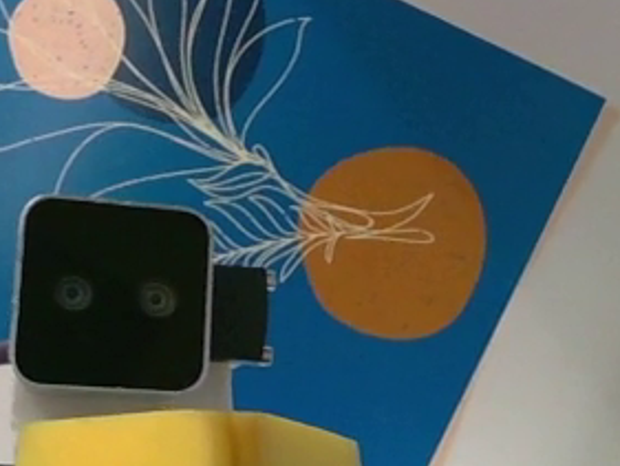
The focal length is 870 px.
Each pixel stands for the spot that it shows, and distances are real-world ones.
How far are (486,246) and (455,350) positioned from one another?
0.092 m

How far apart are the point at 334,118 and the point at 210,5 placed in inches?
5.78

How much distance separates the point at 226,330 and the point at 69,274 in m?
0.037

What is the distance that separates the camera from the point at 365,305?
0.733 metres

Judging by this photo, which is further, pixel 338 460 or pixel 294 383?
pixel 294 383

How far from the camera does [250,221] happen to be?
2.440ft

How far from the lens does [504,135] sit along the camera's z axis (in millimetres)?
758

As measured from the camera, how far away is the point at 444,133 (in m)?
0.757

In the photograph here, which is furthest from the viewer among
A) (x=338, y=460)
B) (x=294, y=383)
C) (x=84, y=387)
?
(x=294, y=383)

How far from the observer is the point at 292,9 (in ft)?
2.537

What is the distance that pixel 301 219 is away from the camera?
29.31 inches

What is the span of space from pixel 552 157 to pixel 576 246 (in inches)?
3.07

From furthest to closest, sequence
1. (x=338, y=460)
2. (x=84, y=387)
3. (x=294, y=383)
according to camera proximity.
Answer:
1. (x=294, y=383)
2. (x=84, y=387)
3. (x=338, y=460)

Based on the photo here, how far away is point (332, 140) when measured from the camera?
75.6 centimetres

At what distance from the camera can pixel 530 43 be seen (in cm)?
77.1

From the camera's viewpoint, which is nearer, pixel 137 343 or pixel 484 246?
pixel 137 343

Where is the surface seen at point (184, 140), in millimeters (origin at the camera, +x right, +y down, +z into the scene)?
(-109, -78, 754)

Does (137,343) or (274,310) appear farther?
(274,310)

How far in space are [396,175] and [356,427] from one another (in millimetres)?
216

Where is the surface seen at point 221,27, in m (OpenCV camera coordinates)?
(-0.077, -0.176, 0.770)

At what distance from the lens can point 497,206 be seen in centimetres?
74.8

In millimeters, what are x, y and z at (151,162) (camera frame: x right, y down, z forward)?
(-137, -60, 751)

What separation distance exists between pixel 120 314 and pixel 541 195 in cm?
61.1
